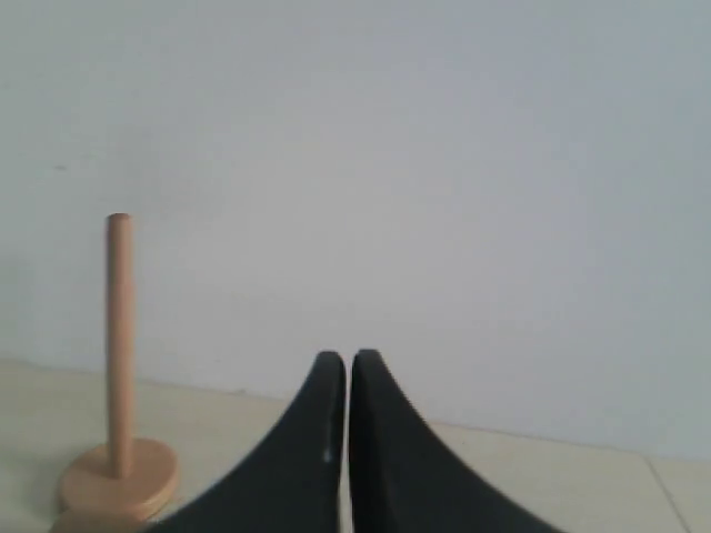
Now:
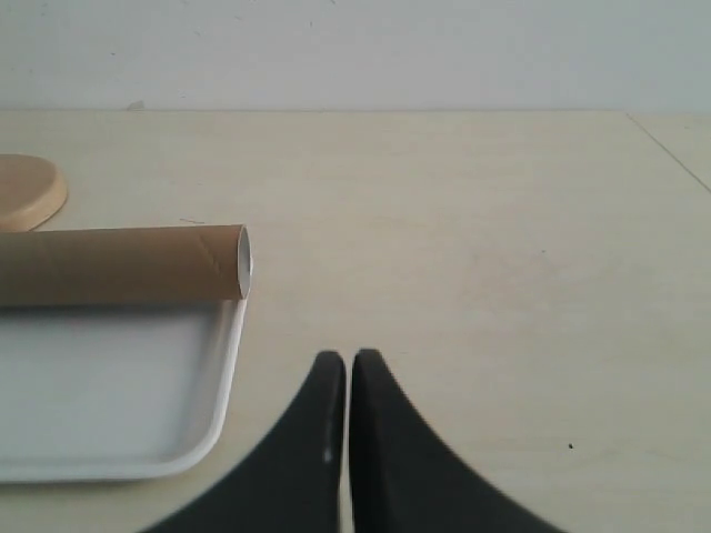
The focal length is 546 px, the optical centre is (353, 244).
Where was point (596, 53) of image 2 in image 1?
[629, 409]
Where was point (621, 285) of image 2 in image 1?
out of view
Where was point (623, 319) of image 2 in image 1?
out of view
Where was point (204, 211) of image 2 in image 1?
hidden
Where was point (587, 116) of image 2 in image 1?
[625, 457]
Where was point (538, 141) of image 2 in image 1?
[577, 481]
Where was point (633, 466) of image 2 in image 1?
out of view
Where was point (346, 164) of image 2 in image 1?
hidden
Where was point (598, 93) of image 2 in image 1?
[634, 440]
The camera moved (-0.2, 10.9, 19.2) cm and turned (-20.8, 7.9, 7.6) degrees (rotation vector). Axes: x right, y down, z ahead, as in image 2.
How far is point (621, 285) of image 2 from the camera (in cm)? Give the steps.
Match in image 1: out of view, so can't triangulate
Estimated depth ≈ 41.3 cm
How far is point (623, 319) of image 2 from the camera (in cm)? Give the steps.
Match in image 1: out of view, so can't triangulate
Estimated depth ≈ 38.4 cm
